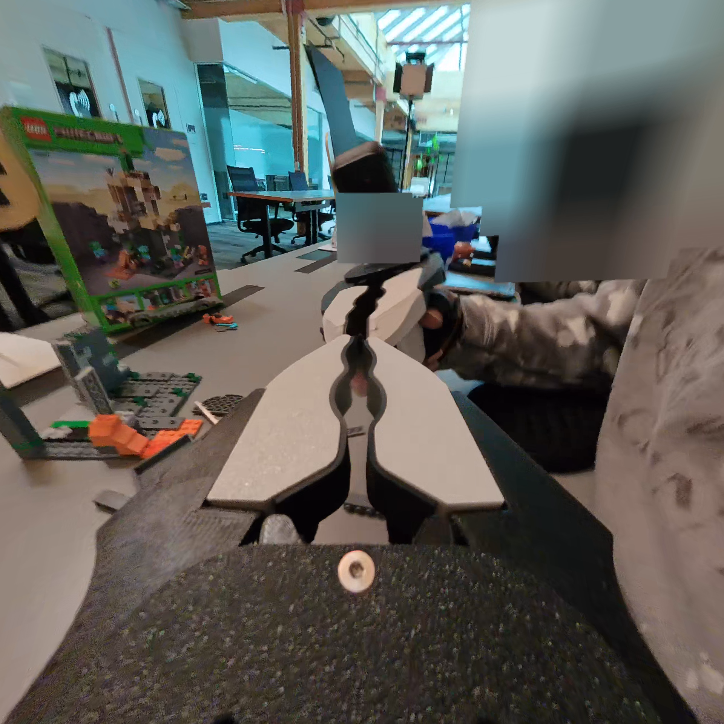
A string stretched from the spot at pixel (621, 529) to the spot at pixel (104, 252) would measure 25.0in.
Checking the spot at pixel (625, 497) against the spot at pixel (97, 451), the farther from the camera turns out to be the spot at pixel (97, 451).
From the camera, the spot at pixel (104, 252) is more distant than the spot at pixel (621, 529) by 8.1in.
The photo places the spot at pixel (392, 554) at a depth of 2.0in.
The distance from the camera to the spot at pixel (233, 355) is 16.7in.
